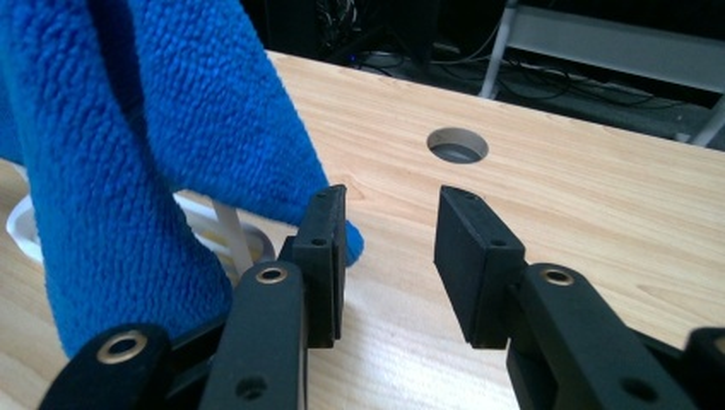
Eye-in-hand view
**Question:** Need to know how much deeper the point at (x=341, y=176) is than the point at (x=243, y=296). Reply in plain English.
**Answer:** by 21.1 cm

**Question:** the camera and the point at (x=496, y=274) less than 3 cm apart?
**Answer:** No

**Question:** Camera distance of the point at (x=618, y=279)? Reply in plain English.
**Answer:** I'd estimate 21.4 cm.

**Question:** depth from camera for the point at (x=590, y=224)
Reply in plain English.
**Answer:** Roughly 24.4 cm from the viewpoint.

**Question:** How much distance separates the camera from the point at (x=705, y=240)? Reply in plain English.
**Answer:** About 23.5 cm from the camera.

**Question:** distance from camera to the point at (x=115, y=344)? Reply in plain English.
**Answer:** About 5.5 cm from the camera.

